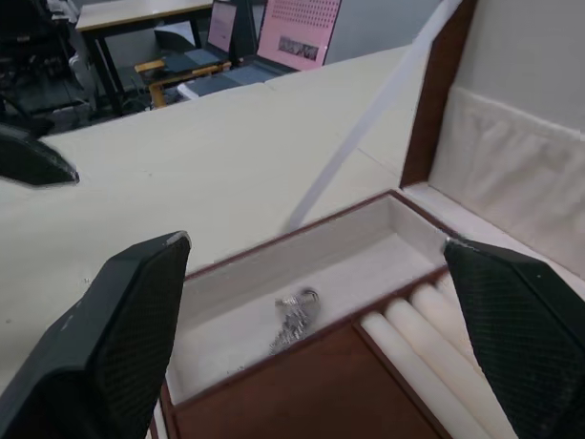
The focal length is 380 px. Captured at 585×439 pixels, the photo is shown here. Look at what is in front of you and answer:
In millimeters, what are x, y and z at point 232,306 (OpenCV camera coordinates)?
(-34, 50, 211)

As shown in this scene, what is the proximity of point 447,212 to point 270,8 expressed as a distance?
1.093 m

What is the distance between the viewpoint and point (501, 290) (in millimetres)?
77

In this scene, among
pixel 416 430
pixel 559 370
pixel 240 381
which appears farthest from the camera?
pixel 240 381

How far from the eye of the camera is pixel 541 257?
178 mm

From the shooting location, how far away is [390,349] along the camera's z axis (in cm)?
14.8

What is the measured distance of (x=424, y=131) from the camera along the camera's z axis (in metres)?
0.219

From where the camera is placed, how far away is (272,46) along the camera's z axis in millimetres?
1115

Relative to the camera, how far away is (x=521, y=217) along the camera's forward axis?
7.39 inches

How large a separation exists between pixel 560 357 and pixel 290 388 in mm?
97

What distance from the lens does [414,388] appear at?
0.442 ft

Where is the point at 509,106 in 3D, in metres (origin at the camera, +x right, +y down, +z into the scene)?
(0.108, -0.057, 0.185)

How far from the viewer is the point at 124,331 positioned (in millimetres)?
62

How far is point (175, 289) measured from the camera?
8.9 centimetres

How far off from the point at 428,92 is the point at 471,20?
0.040 meters

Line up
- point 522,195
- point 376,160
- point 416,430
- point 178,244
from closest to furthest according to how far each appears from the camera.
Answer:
point 178,244
point 416,430
point 522,195
point 376,160

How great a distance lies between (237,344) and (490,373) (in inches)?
5.29

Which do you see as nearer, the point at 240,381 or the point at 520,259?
the point at 520,259

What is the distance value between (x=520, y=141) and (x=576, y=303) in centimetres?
14.2

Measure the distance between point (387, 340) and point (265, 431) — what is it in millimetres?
59

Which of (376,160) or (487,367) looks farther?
(376,160)

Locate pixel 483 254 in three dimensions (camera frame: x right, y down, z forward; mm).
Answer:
(43, 8, 84)

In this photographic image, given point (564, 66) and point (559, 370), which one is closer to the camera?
point (559, 370)
